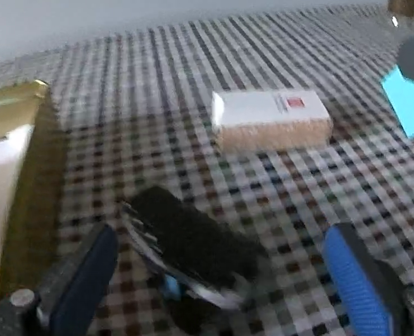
### What's the depth of the gold tin seen at (37, 143) in this frame? [cm] Tell me briefly.
Approximately 17.8 cm.

### How far back from the lens is the white box seen at (272, 118)? [cm] Tell me briefly.
Depth: 21.5 cm.

### From the camera's point of view, is pixel (227, 155) or pixel (178, 0) farther away? Tell me briefly.
Pixel (178, 0) is deeper.

### depth of pixel (31, 128)
[cm] Tell me briefly.
That's 17.1 cm.

### Which has the lower depth value, pixel (189, 179) or pixel (166, 11)? Tell me briefly.
The closer one is pixel (189, 179).

### Measure how much further back pixel (112, 192) is relative to pixel (118, 316). [cm] Tell me briefly.
6.0 cm behind.

### Estimate how far pixel (189, 179) lies from pixel (118, 316) in the physical scene. [cm] Tell me briefly.
It comes to 9.7 cm.

